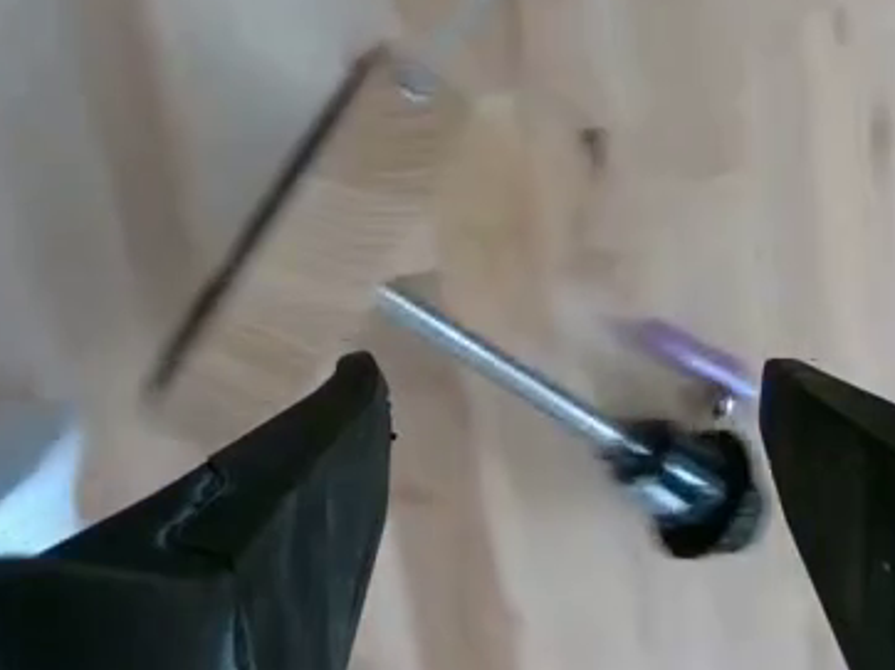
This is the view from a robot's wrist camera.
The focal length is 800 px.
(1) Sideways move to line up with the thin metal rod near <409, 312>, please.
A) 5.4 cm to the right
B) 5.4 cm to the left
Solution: B
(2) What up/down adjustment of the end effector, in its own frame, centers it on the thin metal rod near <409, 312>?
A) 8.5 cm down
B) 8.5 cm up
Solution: A
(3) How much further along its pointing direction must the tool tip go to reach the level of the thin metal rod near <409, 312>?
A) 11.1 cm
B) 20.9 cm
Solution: B
